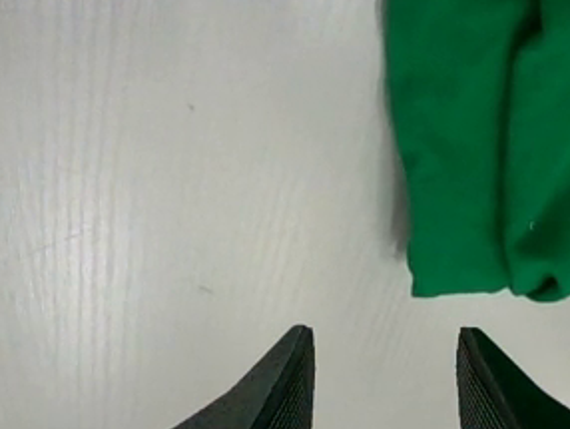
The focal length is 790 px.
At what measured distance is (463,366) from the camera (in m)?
0.13

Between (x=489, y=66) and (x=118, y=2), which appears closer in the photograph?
(x=118, y=2)

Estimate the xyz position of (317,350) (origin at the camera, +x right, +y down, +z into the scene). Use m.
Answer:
(0.014, 0.055, 0.318)

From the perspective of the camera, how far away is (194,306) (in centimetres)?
27.2

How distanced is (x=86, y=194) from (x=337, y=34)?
81mm

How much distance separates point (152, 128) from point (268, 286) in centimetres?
8.5

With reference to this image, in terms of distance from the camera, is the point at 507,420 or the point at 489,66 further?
the point at 489,66

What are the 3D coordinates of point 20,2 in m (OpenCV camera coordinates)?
(-0.056, -0.045, 0.179)

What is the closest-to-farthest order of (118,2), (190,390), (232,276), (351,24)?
(118,2), (351,24), (232,276), (190,390)

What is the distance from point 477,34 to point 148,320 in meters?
0.14

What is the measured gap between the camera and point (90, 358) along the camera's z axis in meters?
0.28

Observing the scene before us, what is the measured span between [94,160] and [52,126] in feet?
0.05

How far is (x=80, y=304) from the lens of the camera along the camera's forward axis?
0.837 feet

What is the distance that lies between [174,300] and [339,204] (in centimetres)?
6.4

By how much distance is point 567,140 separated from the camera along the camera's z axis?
0.781 ft

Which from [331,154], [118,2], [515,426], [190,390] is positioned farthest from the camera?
[190,390]

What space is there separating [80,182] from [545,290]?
0.17 metres

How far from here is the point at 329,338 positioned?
0.31m

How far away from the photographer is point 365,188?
255 millimetres

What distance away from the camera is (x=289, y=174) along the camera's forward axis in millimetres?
240

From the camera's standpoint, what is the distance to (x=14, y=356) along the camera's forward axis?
263 mm

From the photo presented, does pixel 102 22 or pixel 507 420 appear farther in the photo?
pixel 102 22

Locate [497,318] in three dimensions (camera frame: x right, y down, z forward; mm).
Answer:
(96, 47, 345)
